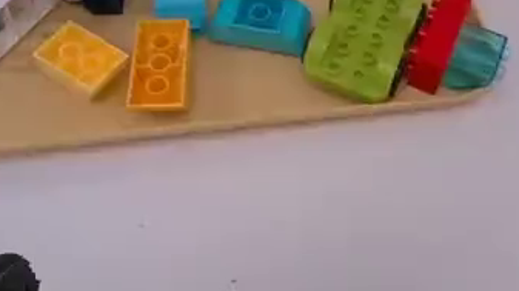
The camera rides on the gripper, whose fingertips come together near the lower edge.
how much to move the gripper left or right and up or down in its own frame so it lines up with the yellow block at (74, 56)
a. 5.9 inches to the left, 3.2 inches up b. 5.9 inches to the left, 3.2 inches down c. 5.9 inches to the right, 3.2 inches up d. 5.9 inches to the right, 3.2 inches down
b. 5.9 inches to the left, 3.2 inches down
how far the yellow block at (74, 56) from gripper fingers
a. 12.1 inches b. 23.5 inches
a. 12.1 inches
